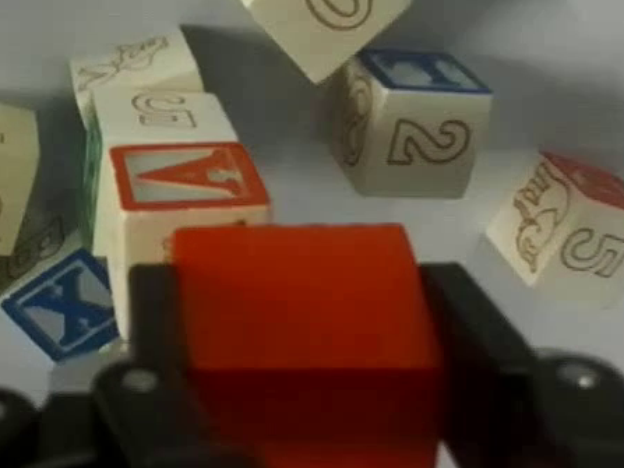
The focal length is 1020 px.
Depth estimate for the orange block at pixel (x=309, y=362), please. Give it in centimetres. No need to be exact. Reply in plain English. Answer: From the lens, the orange block at pixel (x=309, y=362) is about 15cm away.
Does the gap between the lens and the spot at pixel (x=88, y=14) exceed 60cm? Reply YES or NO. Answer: NO.
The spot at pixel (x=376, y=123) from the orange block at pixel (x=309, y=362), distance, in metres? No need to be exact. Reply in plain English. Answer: distance from the spot at pixel (x=376, y=123) to the orange block at pixel (x=309, y=362) is roughly 0.13m
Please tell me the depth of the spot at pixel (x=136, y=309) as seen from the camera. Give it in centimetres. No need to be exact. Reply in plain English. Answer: The estimated depth of the spot at pixel (x=136, y=309) from the camera is 15cm.
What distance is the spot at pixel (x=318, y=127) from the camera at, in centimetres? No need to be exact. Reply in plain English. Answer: The spot at pixel (x=318, y=127) appears at a camera distance of 30cm.
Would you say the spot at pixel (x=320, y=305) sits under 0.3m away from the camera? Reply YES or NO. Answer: YES.
